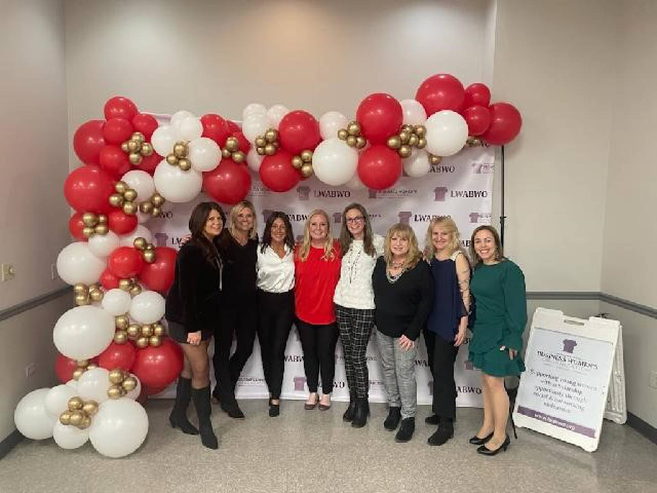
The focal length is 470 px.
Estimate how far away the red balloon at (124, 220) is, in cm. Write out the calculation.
Endpoints: (107, 222), (138, 222)
Real size ≈ 17.7 cm
Apparent size = 138 − 107 = 31 px
Distance from the camera = focal length × real size ÷ apparent size = 470 × 17.7 ÷ 31 = 268.4 cm
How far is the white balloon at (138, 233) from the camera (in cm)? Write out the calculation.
Endpoints: (120, 241), (153, 237)
Real size ≈ 20.4 cm
Apparent size = √((153 − 120)² + (241 − 237)²) = 33 px
Distance from the camera = focal length × real size ÷ apparent size = 470 × 20.4 ÷ 33 = 290.5 cm
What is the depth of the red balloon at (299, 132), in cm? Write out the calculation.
Endpoints: (296, 110), (296, 155)
Real size ≈ 26.0 cm
Apparent size = 155 − 110 = 45 px
Distance from the camera = focal length × real size ÷ apparent size = 470 × 26.0 ÷ 45 = 271.6 cm
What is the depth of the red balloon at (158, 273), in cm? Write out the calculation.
Endpoints: (167, 246), (151, 290)
Real size ≈ 28.2 cm
Apparent size = √((167 − 151)² + (290 − 246)²) = 47 px
Distance from the camera = focal length × real size ÷ apparent size = 470 × 28.2 ÷ 47 = 282.0 cm
